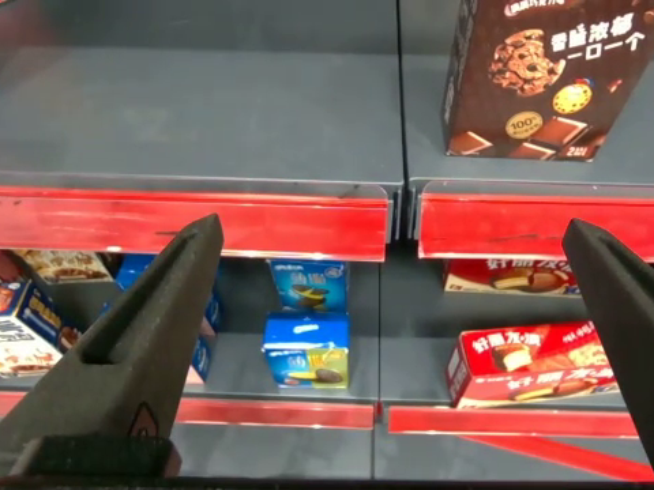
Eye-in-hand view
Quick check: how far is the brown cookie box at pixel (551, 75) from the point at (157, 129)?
24.7 cm.
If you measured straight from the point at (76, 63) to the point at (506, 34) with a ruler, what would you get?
32.7 cm.
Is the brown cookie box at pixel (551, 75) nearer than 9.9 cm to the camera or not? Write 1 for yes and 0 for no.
0
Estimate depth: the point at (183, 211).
28.0 cm.
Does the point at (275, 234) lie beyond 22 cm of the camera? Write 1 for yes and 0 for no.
1
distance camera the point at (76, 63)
36.5 cm.
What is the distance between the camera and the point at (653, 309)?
8.4 cm.
